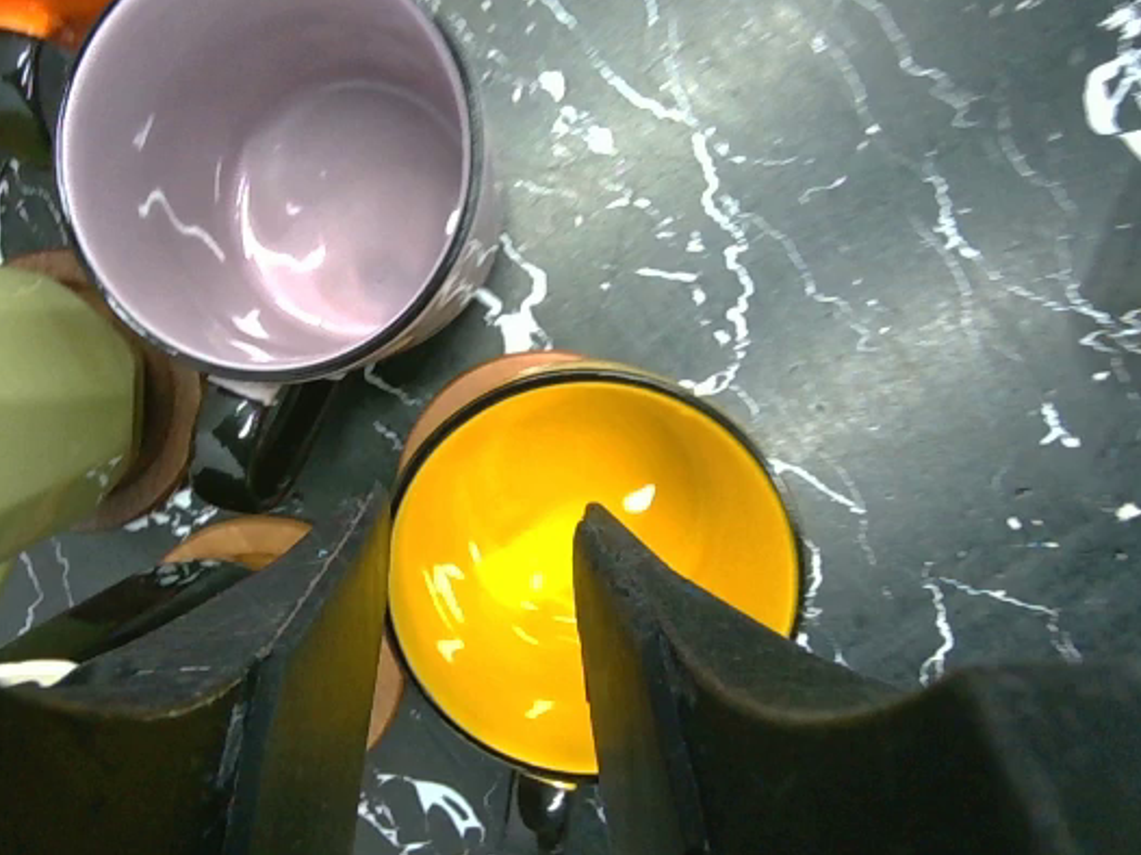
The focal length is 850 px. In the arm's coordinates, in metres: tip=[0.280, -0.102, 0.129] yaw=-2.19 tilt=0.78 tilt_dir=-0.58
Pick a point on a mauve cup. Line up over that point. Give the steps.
Mauve cup: pixel (278, 189)
Going straight down, the gripper lands at: (497, 438)
Gap right in the picture ≈ -0.066 m
Gap up in the picture ≈ 0.076 m
Picture right, in the arm's axes = (cos(yaw), sin(yaw)) = (cos(-2.19), sin(-2.19)) = (-0.580, -0.814)
Picture up, in the arm's axes = (-sin(yaw), cos(yaw)) = (0.814, -0.580)
Move = gap right × picture right + gap up × picture up = -0.066 × (-0.580, -0.814) + 0.076 × (0.814, -0.580) = (0.100, 0.010) m
Target = tip + move = (0.280, -0.102) + (0.100, 0.010) = (0.380, -0.092) m
Length of the move = √(0.100² + 0.010²) = 0.100 m
Lined up already (within 0.02 m)? 0.100 ≥ 0.02, so no
